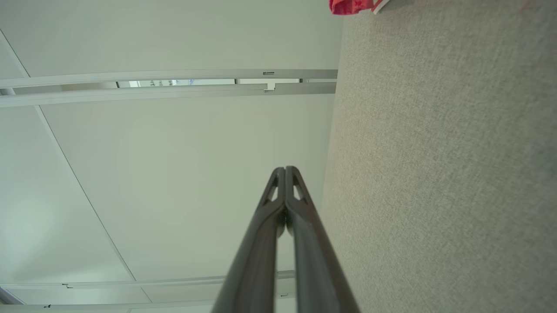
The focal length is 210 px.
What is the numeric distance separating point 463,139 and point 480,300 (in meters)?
0.103

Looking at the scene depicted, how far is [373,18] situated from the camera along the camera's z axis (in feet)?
0.787

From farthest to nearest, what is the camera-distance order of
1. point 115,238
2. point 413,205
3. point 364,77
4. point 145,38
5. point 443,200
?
point 115,238, point 145,38, point 364,77, point 413,205, point 443,200

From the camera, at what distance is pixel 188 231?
991 mm

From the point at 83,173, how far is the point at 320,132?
3.025 feet

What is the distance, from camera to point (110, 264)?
3.526ft

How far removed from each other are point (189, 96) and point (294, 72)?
34.8cm

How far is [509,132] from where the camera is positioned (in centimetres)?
10.8

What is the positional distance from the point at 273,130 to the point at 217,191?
35.5 cm

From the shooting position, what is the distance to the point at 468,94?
13.0cm

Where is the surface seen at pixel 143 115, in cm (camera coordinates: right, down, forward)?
(-45.0, -13.4, 70.8)

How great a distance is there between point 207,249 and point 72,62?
0.914 m

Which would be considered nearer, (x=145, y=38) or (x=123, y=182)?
(x=145, y=38)

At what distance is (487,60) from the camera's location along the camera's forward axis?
117mm

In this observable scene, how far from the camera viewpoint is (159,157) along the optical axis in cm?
78.9

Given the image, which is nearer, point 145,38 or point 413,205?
point 413,205

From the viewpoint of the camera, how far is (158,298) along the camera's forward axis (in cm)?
124.7

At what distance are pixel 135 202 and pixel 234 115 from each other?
58.4 cm

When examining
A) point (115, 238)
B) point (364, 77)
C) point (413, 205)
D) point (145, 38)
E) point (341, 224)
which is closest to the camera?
point (413, 205)

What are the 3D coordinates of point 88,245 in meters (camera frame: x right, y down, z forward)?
(-0.914, 0.436, 0.995)

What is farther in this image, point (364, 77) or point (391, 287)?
point (364, 77)

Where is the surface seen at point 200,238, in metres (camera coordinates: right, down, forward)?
(-0.371, 0.394, 1.017)

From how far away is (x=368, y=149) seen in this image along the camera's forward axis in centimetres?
25.5
